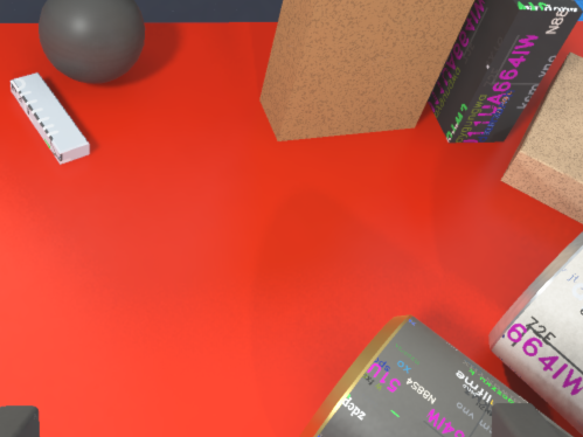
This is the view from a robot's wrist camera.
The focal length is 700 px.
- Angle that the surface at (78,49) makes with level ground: 75 degrees
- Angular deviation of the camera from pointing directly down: 41 degrees
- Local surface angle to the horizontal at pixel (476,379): 27 degrees
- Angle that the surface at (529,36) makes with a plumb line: 0 degrees
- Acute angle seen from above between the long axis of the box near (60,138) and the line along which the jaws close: 54 degrees
